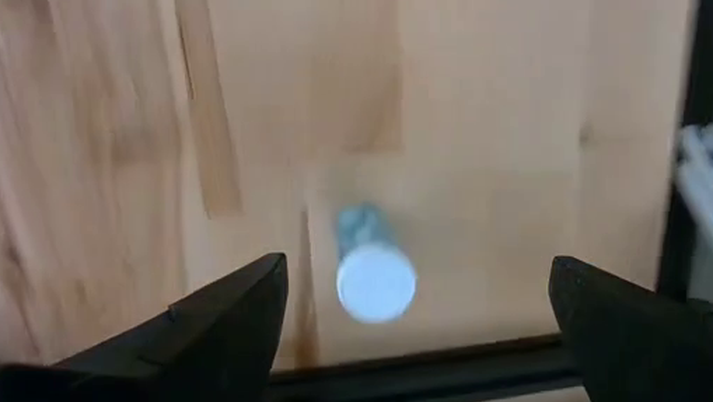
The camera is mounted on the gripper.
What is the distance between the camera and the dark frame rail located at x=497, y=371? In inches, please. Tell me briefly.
The distance from the camera to the dark frame rail located at x=497, y=371 is 9.0 inches.
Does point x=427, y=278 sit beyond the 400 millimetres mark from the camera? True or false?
False.
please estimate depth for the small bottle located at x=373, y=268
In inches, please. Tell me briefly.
Measured from the camera, the small bottle located at x=373, y=268 is 6.0 inches away.
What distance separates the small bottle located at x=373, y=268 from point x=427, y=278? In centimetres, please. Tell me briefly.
The straight-line distance between the small bottle located at x=373, y=268 and point x=427, y=278 is 8.5 centimetres.
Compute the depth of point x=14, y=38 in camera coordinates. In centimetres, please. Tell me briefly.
Point x=14, y=38 appears at a camera distance of 17.8 centimetres.
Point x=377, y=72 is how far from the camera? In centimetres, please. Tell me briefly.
The camera sees point x=377, y=72 at a depth of 19.8 centimetres.
